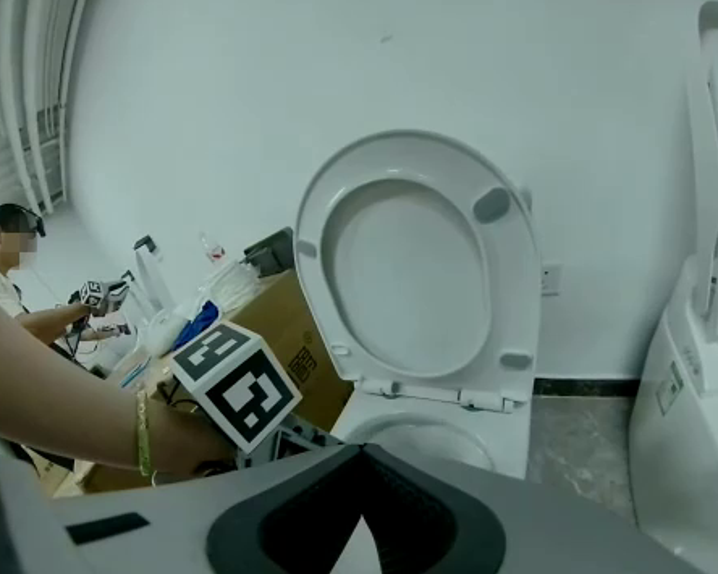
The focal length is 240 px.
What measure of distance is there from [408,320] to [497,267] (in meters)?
0.154

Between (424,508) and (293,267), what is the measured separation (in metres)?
0.634

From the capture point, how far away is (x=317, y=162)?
60.9 centimetres

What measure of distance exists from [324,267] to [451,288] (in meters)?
0.193

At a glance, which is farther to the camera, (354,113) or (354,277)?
(354,113)

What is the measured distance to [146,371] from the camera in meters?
0.473

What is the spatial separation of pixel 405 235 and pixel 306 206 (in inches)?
6.00

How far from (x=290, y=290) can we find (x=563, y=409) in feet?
2.978

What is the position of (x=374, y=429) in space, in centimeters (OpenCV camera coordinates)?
(3.1, 28.7, 44.2)

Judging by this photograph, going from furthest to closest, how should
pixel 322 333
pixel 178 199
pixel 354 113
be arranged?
pixel 178 199, pixel 354 113, pixel 322 333

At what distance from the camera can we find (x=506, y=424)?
31.6 cm

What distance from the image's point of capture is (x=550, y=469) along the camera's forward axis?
0.451 meters

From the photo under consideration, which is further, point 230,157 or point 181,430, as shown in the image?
point 230,157

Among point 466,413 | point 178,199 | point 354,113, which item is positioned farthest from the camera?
point 178,199

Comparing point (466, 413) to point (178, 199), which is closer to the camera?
point (466, 413)

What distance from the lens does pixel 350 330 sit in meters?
0.416

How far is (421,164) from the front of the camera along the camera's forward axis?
0.833 feet

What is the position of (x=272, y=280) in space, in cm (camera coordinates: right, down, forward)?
(-22.2, -2.0, 61.7)

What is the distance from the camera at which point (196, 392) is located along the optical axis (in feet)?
0.419

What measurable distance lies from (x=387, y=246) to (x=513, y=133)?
363 millimetres

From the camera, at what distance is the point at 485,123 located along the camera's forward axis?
0.413 metres

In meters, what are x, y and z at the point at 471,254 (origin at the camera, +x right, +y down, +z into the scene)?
(0.132, -0.041, 0.276)

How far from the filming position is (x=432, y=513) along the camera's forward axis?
5.3cm
